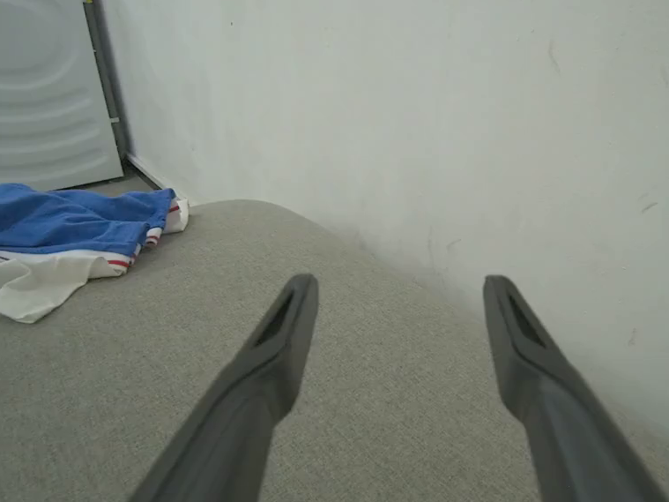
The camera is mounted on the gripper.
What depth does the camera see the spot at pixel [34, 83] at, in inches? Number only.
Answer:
54.1
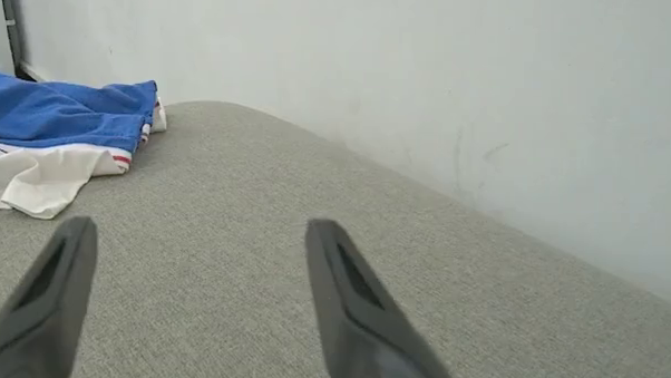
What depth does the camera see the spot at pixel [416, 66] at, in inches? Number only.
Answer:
23.7
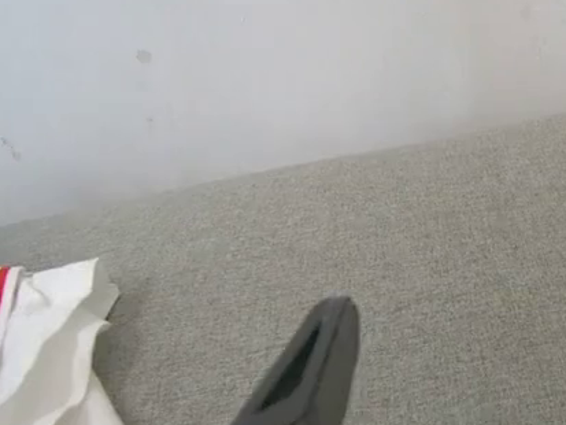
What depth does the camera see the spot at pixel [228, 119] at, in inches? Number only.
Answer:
21.0
